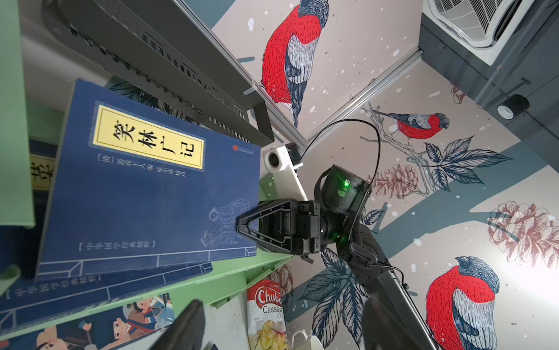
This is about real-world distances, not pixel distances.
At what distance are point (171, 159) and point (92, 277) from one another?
101 millimetres

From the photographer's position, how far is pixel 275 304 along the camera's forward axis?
736 millimetres

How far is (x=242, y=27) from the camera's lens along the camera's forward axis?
1.591 feet

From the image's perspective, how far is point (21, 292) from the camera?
0.132 meters

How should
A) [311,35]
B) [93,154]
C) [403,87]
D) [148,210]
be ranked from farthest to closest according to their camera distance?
[403,87] > [311,35] > [148,210] > [93,154]

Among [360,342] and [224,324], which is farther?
[360,342]

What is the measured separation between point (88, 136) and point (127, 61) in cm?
14.1

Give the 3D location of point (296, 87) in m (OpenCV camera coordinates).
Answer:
(0.054, -0.249, 0.698)

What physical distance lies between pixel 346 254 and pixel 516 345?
0.670 metres

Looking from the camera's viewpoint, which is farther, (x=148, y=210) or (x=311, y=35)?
(x=311, y=35)

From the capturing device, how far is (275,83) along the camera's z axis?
2.107 feet

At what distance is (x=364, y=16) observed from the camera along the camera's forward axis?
620mm

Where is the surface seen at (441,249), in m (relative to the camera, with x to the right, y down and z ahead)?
(0.502, 0.214, 0.694)

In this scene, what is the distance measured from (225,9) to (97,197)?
0.416 metres

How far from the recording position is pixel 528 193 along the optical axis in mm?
627

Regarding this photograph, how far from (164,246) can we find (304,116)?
70.7cm

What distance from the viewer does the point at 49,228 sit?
0.143 m

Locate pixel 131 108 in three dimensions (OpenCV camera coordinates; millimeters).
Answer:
(-122, -51, 190)

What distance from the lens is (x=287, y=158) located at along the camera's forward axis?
317 millimetres

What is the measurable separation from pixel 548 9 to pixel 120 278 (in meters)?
2.779

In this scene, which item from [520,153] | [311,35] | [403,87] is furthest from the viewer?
[403,87]

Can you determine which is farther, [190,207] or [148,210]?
[190,207]

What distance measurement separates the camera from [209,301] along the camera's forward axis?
17.85 inches
